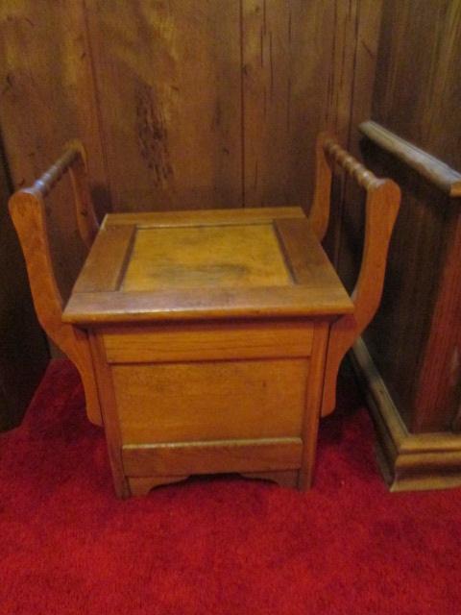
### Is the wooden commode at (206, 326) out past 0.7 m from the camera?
Yes.

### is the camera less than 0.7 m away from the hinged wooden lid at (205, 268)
No.

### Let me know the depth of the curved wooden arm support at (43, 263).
1.25 m.

